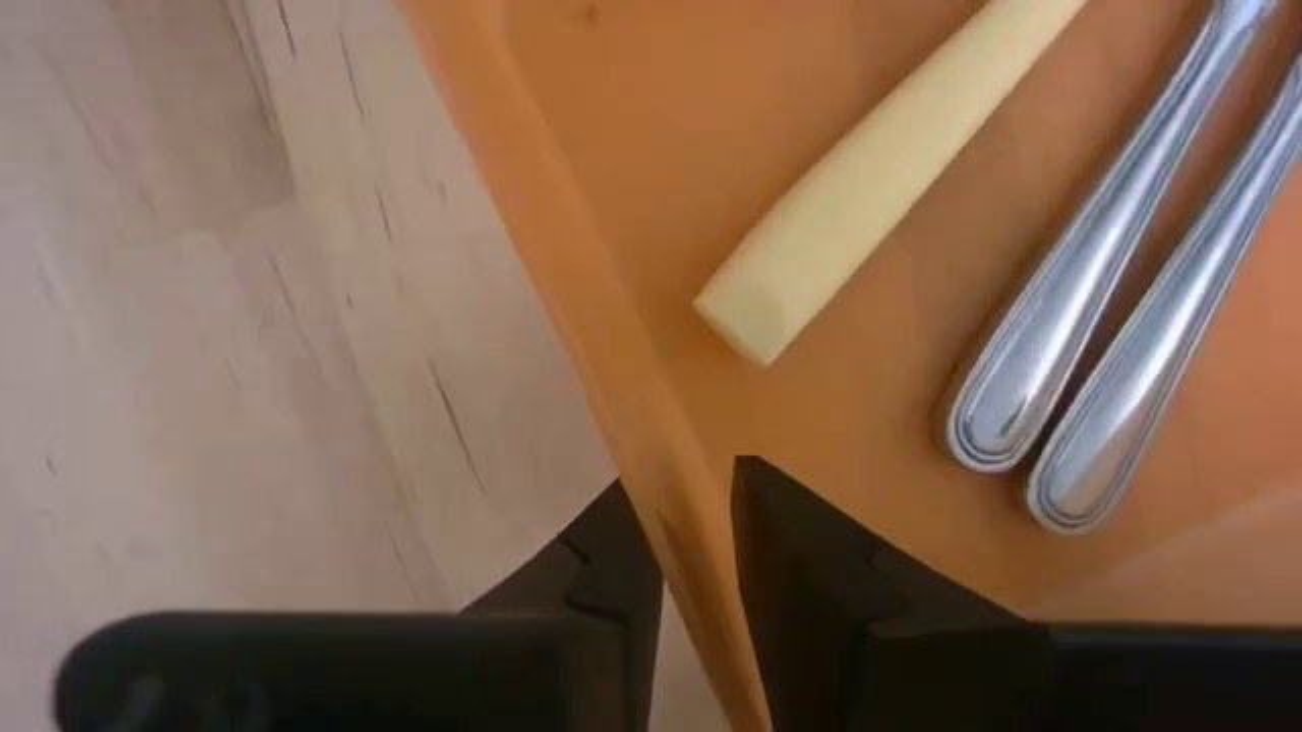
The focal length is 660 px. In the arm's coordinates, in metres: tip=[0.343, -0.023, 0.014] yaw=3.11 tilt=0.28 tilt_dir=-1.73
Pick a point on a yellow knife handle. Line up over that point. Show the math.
Yellow knife handle: pixel (875, 171)
Spot straight below the gripper: (696, 456)
Gap right in the image ≈ 0.029 m
Gap up in the image ≈ 0.053 m
Image right, in the arm's axes = (cos(yaw), sin(yaw)) = (cos(3.11), sin(3.11)) = (-1.000, 0.032)
Image up, in the arm's axes = (-sin(yaw), cos(yaw)) = (-0.032, -1.000)
Move = gap right × image right + gap up × image up = 0.029 × (-1.000, 0.032) + 0.053 × (-0.032, -1.000) = (-0.031, -0.052) m
New position = tip + move = (0.343, -0.023) + (-0.031, -0.052) = (0.312, -0.075) m
Length of the move = √((-0.031)² + (-0.052)²) = 0.061 m
Lined up before moving (within 0.02 m)? 0.061 ≥ 0.02, so no
